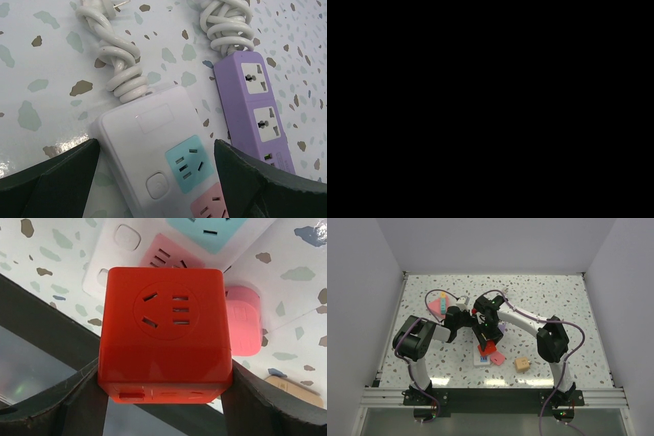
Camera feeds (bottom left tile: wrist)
1. Test: the red plastic cube plug at [163, 324] width greater than 10 cm? Return a boolean.
False
2. Give me the depth of the red plastic cube plug at [163, 324]. [centimeters]
~12.1 cm.
